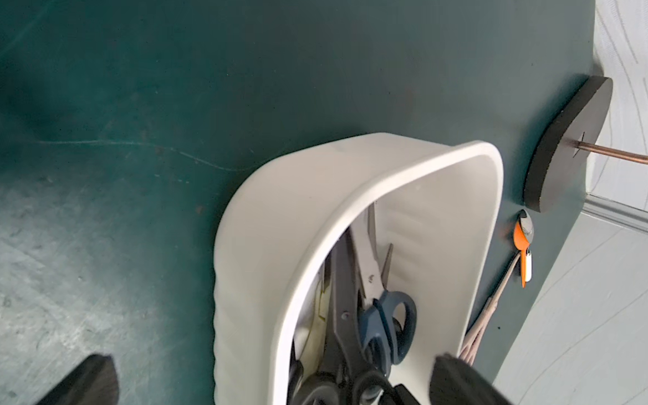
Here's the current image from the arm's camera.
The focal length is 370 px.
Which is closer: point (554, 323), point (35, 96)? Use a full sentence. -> In the comparison between point (554, 323) and point (35, 96), the closer to the camera is point (35, 96).
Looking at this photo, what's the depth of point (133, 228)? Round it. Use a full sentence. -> Looking through the camera, point (133, 228) is about 0.14 meters away.
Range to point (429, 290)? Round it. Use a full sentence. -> The distance between the lens and point (429, 290) is 0.26 meters.
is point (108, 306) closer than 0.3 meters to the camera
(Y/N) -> Y
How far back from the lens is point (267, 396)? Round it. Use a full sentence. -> Measured from the camera, point (267, 396) is 0.13 meters away.
